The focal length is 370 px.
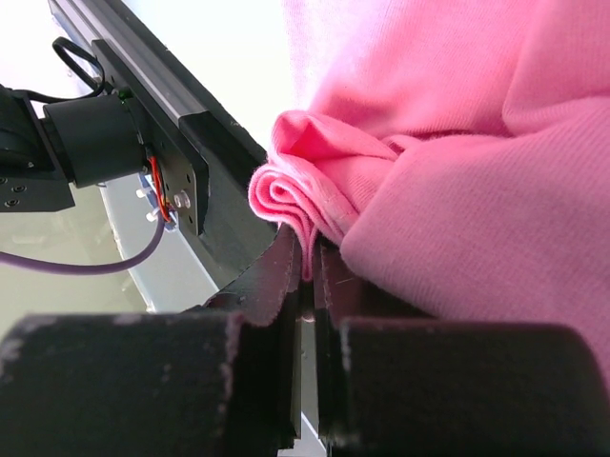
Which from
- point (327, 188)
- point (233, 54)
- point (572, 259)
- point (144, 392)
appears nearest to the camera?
point (144, 392)

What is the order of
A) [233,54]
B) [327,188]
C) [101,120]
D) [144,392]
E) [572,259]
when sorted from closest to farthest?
[144,392]
[572,259]
[327,188]
[233,54]
[101,120]

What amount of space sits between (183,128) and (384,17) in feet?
0.565

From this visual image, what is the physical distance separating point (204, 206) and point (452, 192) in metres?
0.202

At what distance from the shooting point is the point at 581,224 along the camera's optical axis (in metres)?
0.075

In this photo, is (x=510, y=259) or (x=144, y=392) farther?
(x=510, y=259)

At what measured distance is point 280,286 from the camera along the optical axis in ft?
0.253

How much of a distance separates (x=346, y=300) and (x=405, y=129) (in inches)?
2.75

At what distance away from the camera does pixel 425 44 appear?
0.348ft

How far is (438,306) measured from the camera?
0.265 ft

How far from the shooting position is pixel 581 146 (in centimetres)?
7.5

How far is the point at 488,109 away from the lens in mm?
101

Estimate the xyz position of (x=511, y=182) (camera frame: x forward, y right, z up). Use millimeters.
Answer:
(82, 46, 5)

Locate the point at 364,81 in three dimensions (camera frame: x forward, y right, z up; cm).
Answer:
(12.3, 1.8, 4.4)

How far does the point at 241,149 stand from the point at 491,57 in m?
0.158

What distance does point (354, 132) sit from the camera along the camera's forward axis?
4.86 inches

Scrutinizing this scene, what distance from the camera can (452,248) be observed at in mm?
83

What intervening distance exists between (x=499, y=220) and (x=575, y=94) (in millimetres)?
35

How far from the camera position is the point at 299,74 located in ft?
0.479

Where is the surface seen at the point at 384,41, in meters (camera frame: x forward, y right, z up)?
(0.113, 0.023, 0.053)

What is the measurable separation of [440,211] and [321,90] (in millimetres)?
74

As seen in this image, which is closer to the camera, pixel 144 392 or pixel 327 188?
pixel 144 392

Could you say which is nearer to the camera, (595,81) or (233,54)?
(595,81)
